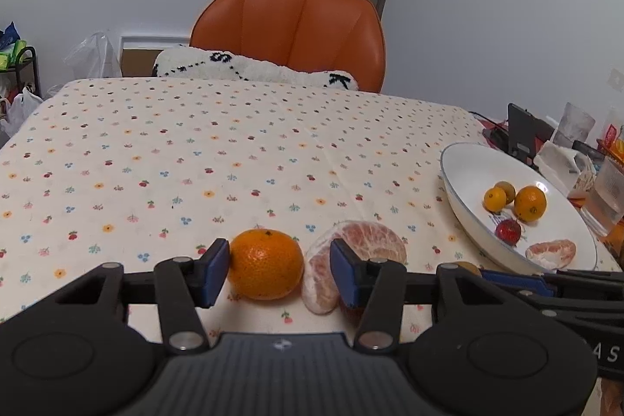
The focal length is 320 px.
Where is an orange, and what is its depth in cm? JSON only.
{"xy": [266, 268], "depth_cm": 15.8}
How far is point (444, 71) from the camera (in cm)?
121.5
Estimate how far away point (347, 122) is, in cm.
40.3
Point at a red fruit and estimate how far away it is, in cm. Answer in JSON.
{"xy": [508, 230], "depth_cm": 23.3}
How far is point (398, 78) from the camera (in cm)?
152.7
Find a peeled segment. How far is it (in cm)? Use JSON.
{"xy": [370, 240], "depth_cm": 20.6}
